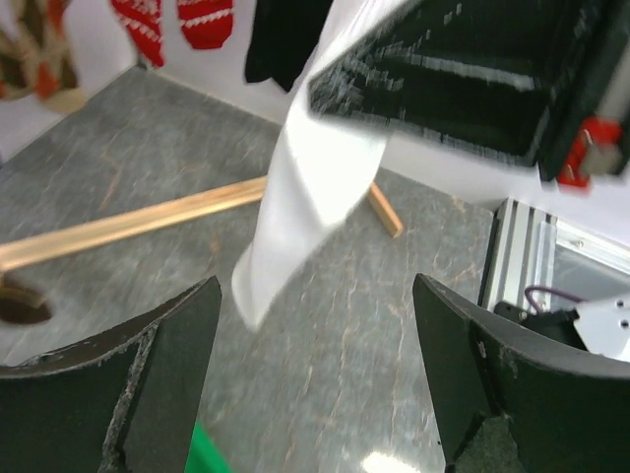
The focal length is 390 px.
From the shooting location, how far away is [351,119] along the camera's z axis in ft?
0.46

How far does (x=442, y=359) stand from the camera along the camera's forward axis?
114 mm

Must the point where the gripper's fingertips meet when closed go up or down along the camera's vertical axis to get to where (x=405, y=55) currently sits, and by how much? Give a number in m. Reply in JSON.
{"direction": "up", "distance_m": 0.076}

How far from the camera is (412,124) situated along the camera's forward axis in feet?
0.43

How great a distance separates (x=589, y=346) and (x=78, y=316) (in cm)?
54.7

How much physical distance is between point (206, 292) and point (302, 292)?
0.39 m

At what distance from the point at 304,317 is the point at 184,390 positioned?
1.288 feet

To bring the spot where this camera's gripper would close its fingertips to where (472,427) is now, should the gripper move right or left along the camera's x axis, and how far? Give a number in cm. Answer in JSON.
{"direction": "right", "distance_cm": 3.8}

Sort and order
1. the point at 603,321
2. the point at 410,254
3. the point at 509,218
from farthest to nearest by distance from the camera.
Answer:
the point at 509,218
the point at 410,254
the point at 603,321

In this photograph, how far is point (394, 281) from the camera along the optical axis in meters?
0.55

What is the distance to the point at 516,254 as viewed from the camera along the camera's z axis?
0.60 metres

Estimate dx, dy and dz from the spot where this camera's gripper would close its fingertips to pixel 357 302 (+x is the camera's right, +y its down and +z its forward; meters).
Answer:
(0.052, 0.067, 0.371)

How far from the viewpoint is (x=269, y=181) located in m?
0.16

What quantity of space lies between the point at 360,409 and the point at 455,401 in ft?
1.24

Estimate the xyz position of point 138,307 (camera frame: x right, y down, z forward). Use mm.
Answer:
(-224, 86, 471)

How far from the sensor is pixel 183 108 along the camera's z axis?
26.41 inches

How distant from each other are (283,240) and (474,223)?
0.54 metres

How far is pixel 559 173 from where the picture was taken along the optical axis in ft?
0.34

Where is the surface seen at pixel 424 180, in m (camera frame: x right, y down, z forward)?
(0.184, -0.101, 0.682)

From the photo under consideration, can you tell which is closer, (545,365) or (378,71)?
(545,365)

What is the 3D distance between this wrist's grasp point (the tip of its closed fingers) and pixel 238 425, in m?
0.34

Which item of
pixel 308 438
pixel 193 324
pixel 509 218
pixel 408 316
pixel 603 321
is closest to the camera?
pixel 193 324

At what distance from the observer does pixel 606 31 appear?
3.36 inches

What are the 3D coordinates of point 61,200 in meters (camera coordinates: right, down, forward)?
(-0.364, -0.053, 0.535)

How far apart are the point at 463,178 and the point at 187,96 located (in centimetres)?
51.1

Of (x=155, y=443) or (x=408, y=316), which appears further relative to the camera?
(x=408, y=316)

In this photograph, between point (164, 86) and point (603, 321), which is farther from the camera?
point (164, 86)
